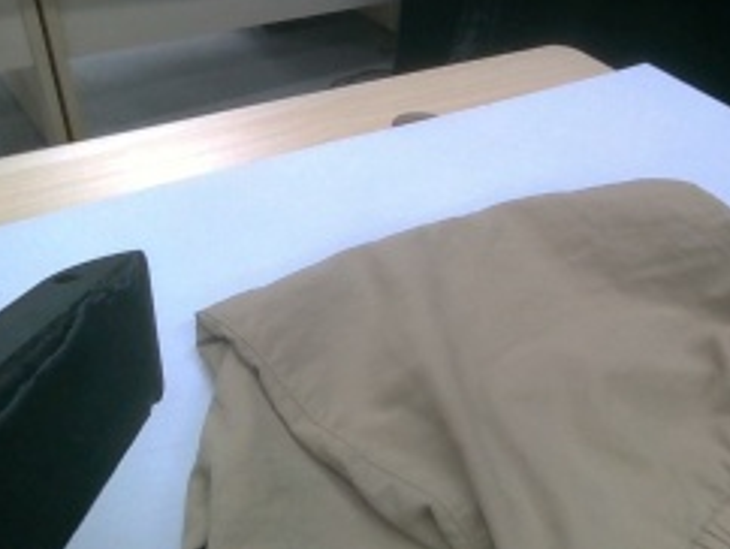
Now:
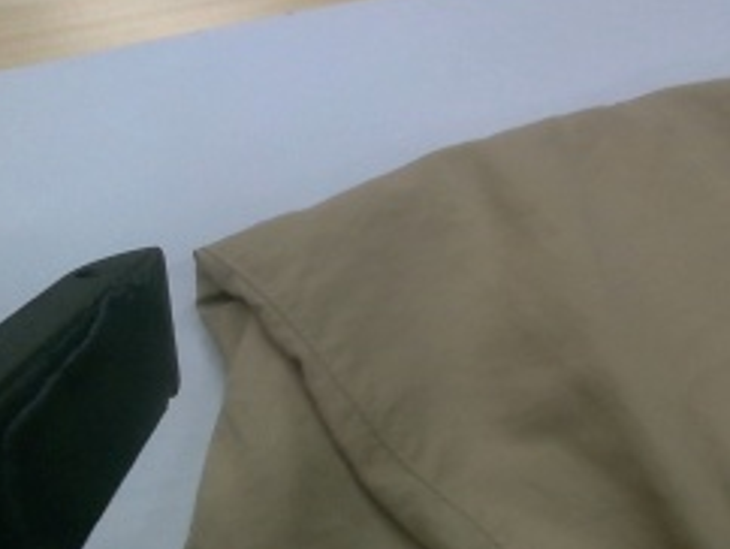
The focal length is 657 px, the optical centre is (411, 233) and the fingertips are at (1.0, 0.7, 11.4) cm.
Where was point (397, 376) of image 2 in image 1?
[314, 376]
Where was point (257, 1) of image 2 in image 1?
[231, 150]
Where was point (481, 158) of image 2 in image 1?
[373, 252]
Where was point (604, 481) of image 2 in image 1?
[425, 423]
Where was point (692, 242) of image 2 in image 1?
[504, 298]
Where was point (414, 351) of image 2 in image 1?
[325, 363]
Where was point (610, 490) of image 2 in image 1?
[428, 428]
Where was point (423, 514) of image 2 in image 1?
[324, 444]
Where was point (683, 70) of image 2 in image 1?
[525, 188]
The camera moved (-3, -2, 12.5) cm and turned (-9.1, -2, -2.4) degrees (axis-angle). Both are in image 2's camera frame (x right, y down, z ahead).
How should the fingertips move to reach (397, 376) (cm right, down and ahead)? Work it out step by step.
In image 1: (314, 376)
Lens distortion: small
With the camera's turn undone = (314, 376) rotated by (9.1, 2, 2.4) degrees = (336, 266)
Parallax in y = 266 − 376 = -110 px
Pixels from centre = 266 − 233 = 33 px
Depth = (focal length × move down − pixels from centre × move ahead) / parallax = (657 × (-2) − 33 × 12.5) / (-110) = (-1314 − 412.5) / (-110) = -1726.5 / (-110) = 15.7 cm
Right of the camera = (x − centre x) × depth / focal length = (397 − 411) × 15.7 / 657 = -0.3 cm
Down from the camera = (y − centre y) × depth / focal length = (376 − 233) × 15.7 / 657 = 3.4 cm
From the fingertips = (right, down, depth) − fingertips = (-0.3, 3.4, 15.7) − (1.0, 0.7, 11.4) = (-1.3, 2.7, 4.3) cm
If I closed now, would that point be between the fingertips? no
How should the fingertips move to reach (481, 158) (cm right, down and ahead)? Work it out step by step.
In image 1: (373, 252)
Lens distortion: small
With the camera's turn undone = (373, 252) rotated by (9.1, 2, 2.4) degrees = (397, 146)
Parallax in x = 397 − 481 = -84 px
Pixels from centre = 397 − 411 = -14 px
Depth = (focal length × move right − pixels from centre × move ahead) / parallax = (657 × (-3) − (-14) × 12.5) / (-84) = (-1971 − (-175)) / (-84) = -1796 / (-84) = 21.4 cm
Right of the camera = (x − centre x) × depth / focal length = (481 − 411) × 21.4 / 657 = 2.3 cm
Down from the camera = (y − centre y) × depth / focal length = (158 − 233) × 21.4 / 657 = -2.4 cm
From the fingertips = (right, down, depth) − fingertips = (2.3, -2.4, 21.4) − (1.0, 0.7, 11.4) = (1.3, -3.1, 10.0) cm
If I closed now, would that point be between the fingertips? no
